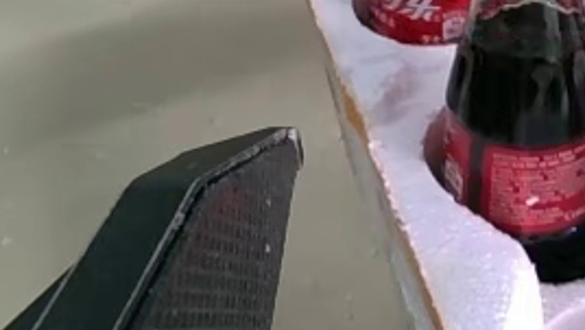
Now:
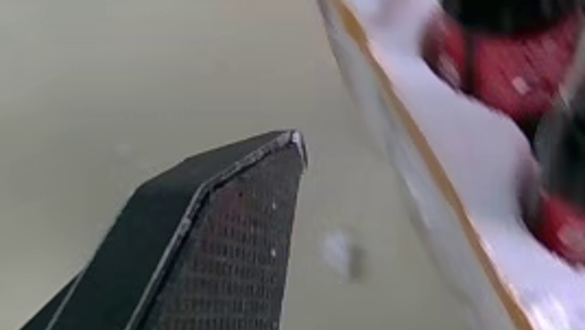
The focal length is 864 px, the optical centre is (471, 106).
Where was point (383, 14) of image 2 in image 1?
[386, 106]
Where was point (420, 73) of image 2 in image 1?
[419, 179]
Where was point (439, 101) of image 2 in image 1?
[438, 216]
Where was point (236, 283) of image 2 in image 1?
on the gripper
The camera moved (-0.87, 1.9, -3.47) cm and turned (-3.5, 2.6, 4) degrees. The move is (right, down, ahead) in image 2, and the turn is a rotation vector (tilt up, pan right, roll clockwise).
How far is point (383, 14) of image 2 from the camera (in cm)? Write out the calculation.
Match in image 1: (386, 106)
Lens distortion: small
Corrected for the turn = (386, 106) rotated by (3.5, -2.6, -4) degrees = (344, 60)
Disparity in y = 60 − 14 = 46 px
Pixels from centre = 60 − 106 = -46 px
Depth = (focal length × move down − pixels from centre × move ahead) / disparity = (864 × 1.9 − (-46) × (-3.47)) / 46 = (1641.6 − 159.62) / 46 = 1481.98 / 46 = 32.2 cm
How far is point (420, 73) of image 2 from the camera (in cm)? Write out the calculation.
Match in image 1: (419, 179)
Lens distortion: small
Corrected for the turn = (419, 179) rotated by (3.5, -2.6, -4) degrees = (383, 131)
Disparity in y = 131 − 73 = 58 px
Pixels from centre = 131 − 106 = 25 px
Depth = (focal length × move down − pixels from centre × move ahead) / disparity = (864 × 1.9 − 25 × (-3.47)) / 58 = (1641.6 − (-86.75)) / 58 = 1728.35 / 58 = 29.8 cm
